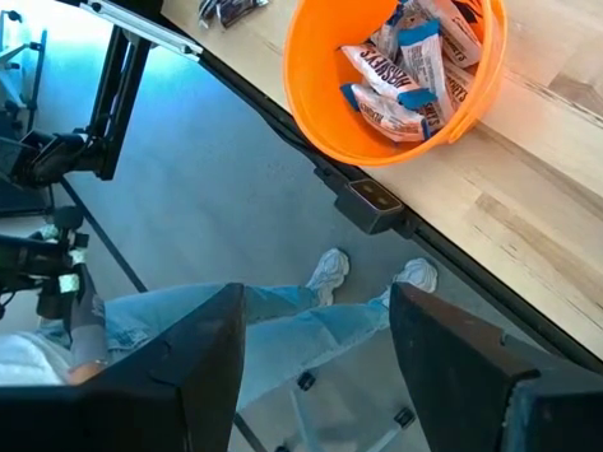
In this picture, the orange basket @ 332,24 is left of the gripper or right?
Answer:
Compared with the jaws, the orange basket @ 332,24 is off to the right.
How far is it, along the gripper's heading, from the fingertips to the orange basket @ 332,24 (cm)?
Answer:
Along the tool axis, the orange basket @ 332,24 sits beyond the tool tip by 26.4cm.
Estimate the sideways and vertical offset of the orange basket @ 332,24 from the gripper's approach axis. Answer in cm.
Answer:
The alignment correction needed for the orange basket @ 332,24 in gripper coordinates is 2.6cm to the right and 9.3cm up.
